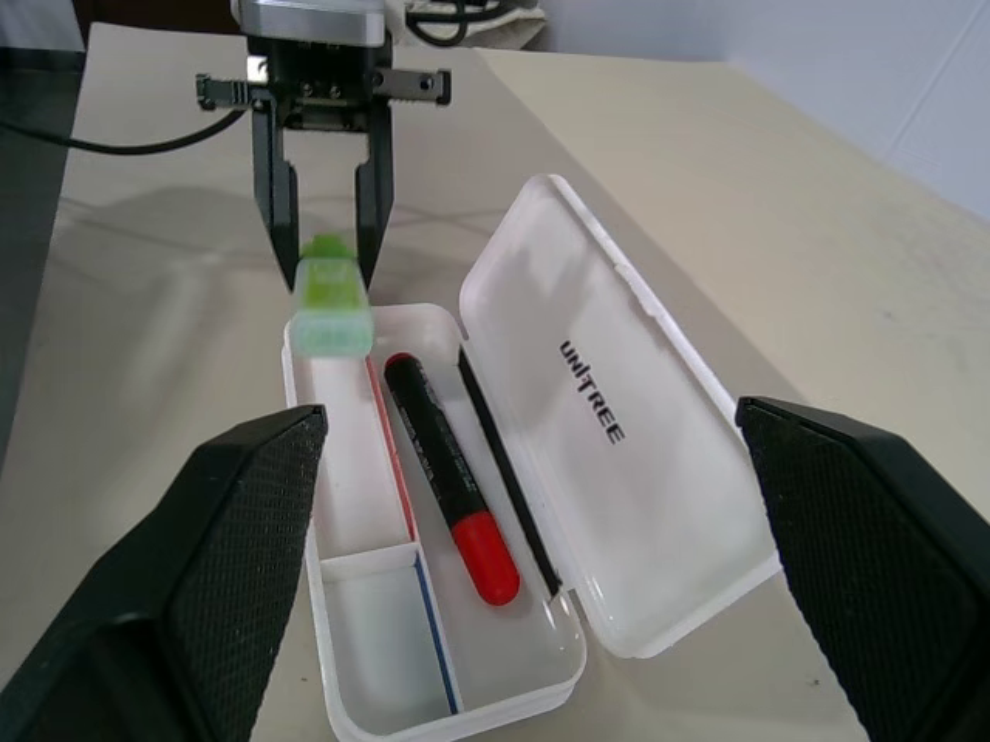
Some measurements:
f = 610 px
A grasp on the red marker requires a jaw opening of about 1.7 cm.
